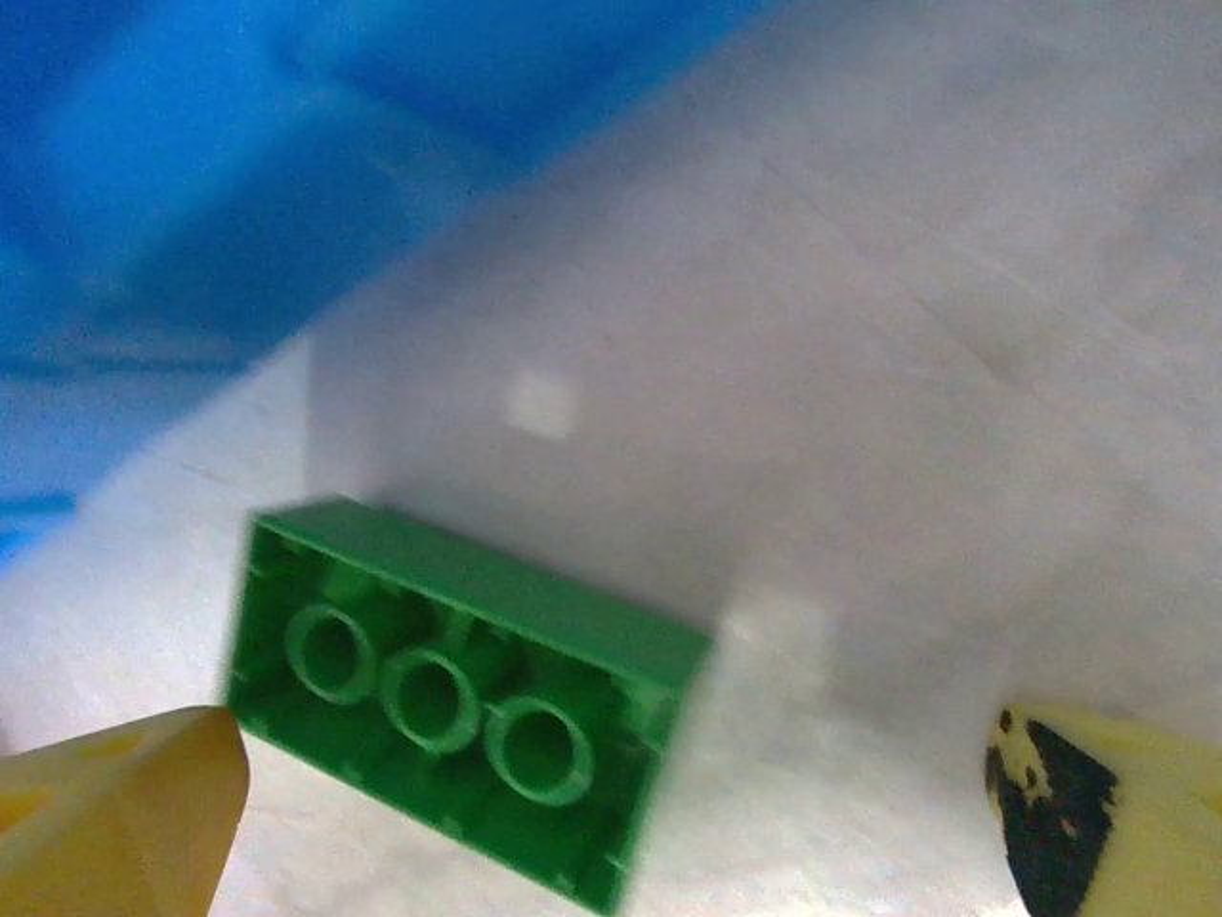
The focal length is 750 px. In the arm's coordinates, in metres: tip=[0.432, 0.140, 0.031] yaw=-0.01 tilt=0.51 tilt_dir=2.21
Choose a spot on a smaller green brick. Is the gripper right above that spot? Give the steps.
Smaller green brick: at (499, 698)
Going straight down, the gripper lands at: (614, 744)
Offset right in the image ≈ -0.017 m
Offset up in the image ≈ 0.004 m
Image right, in the arm's axes = (cos(yaw), sin(yaw)) = (cos(-0.01), sin(-0.01)) = (1.000, -0.010)
Image up, in the arm's axes = (-sin(yaw), cos(yaw)) = (0.010, 1.000)
Move = offset right · image right + offset up · image up = -0.017 · (1.000, -0.010) + 0.004 · (0.010, 1.000) = (-0.017, 0.004) m
Goal = tip + move = (0.432, 0.140) + (-0.017, 0.004) = (0.415, 0.144) m
Length of the move = √((-0.017)² + 0.004²) = 0.017 m
Lined up (within 0.02 m)? 0.017 < 0.02, so yes
